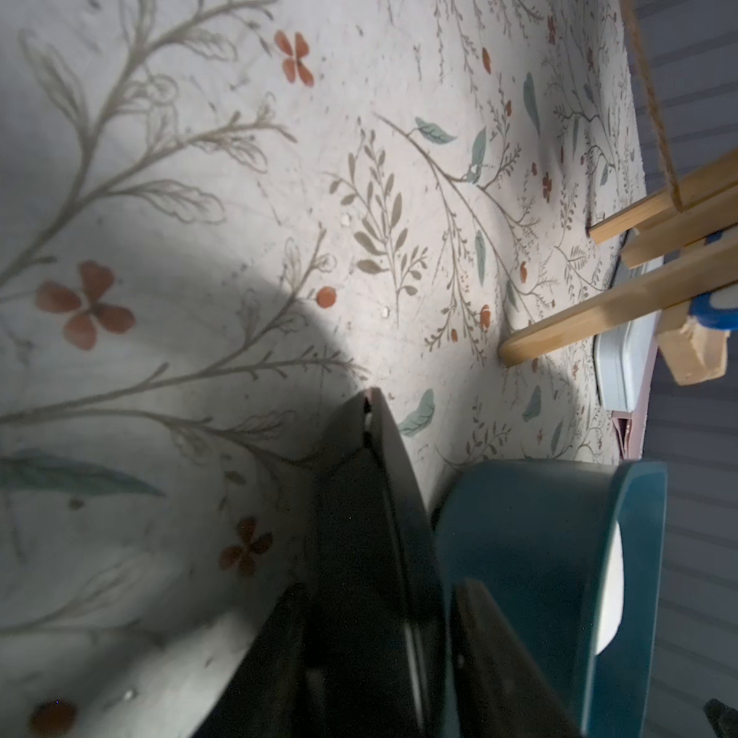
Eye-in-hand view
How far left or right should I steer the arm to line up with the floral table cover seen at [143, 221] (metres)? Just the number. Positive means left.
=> 0.045
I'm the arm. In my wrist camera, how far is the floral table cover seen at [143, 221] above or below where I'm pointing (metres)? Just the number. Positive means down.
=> -0.076
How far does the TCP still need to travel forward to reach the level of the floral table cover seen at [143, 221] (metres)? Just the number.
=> 0.021
